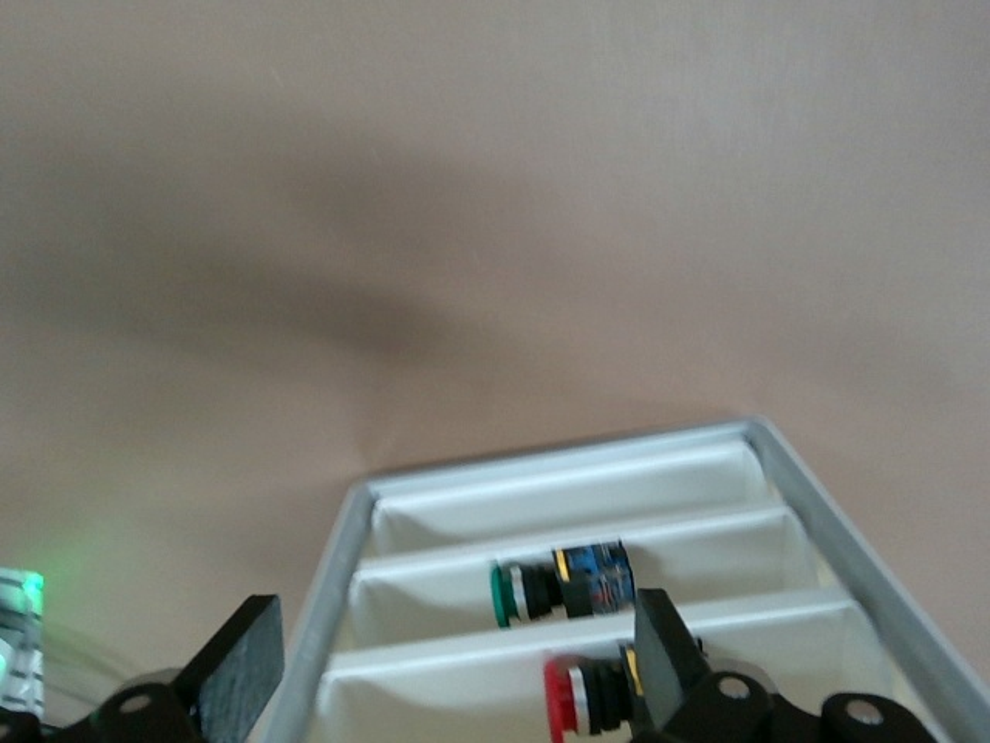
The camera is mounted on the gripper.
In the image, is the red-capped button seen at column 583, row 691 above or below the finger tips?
below
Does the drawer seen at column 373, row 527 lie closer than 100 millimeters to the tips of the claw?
no
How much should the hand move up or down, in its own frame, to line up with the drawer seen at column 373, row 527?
5.7 centimeters down
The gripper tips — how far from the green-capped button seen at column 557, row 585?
18.1 centimeters
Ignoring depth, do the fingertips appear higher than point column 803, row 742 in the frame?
yes
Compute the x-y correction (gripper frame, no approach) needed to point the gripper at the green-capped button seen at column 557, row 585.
4.2 centimeters to the right, 6.8 centimeters down
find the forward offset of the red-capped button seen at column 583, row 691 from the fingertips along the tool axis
10.0 centimeters
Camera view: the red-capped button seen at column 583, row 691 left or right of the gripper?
right
